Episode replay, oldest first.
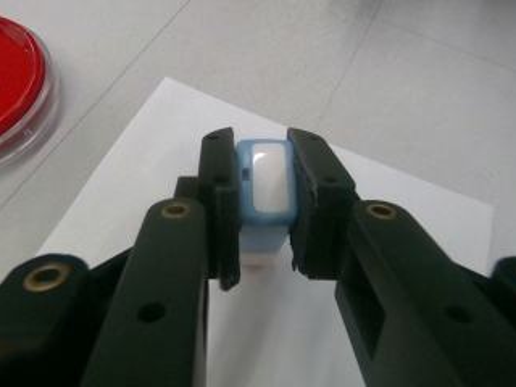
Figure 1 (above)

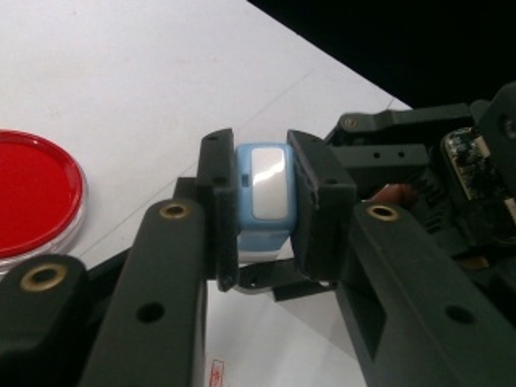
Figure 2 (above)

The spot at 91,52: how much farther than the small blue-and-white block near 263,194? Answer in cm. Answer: 16.9 centimetres behind.
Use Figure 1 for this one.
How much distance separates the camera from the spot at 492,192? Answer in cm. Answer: Maybe 14.9 centimetres.
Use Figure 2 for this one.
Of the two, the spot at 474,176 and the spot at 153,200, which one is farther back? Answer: The spot at 153,200 is further.
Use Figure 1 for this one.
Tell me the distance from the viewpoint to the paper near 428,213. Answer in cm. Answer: The depth is 14.2 centimetres.
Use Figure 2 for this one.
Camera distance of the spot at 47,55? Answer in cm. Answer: Approximately 24.5 centimetres.
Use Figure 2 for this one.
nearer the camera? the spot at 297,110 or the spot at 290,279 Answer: The spot at 290,279, I think.
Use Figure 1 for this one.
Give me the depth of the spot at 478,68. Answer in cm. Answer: About 18.2 centimetres from the camera.
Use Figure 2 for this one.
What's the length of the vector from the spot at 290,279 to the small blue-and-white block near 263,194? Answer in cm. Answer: That's roughly 4.3 centimetres.
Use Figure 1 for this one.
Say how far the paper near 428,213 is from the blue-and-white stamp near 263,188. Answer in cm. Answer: Approximately 8.1 centimetres.
